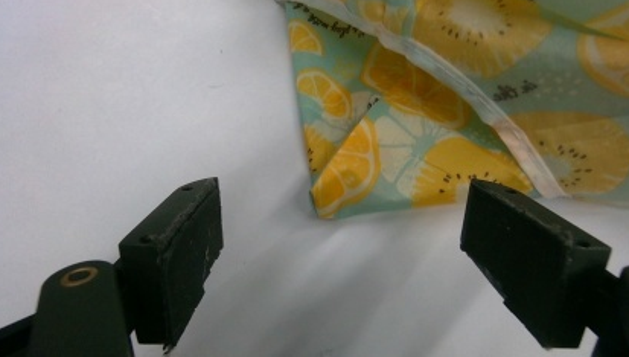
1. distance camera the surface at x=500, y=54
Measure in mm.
103 millimeters
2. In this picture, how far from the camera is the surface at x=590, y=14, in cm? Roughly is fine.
9 centimeters
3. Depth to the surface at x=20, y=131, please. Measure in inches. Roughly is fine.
6 inches
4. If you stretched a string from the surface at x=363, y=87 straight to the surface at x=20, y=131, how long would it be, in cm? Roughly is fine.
15 centimeters
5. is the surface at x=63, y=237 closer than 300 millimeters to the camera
Yep
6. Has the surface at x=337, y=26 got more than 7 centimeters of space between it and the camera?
Yep
